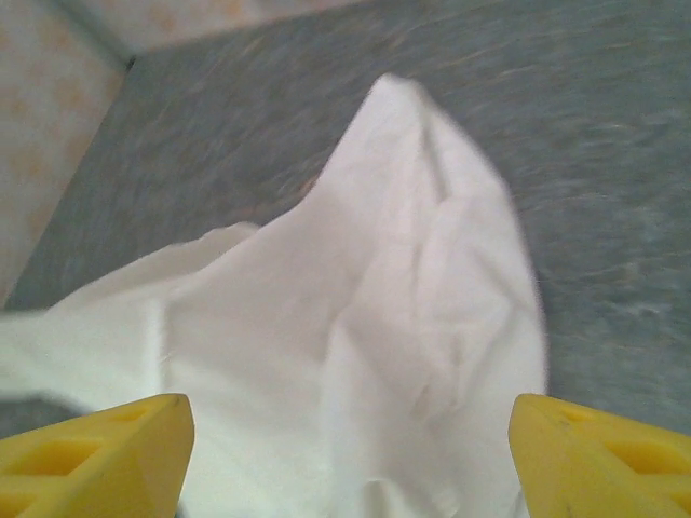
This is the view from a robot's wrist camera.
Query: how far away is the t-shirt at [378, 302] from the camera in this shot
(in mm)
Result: 336 millimetres
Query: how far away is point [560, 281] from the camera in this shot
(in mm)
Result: 301 millimetres
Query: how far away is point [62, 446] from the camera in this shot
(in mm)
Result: 71 millimetres
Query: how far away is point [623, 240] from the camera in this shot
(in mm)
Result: 295 millimetres
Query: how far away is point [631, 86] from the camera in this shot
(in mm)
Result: 339 millimetres
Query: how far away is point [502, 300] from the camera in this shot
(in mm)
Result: 291 millimetres
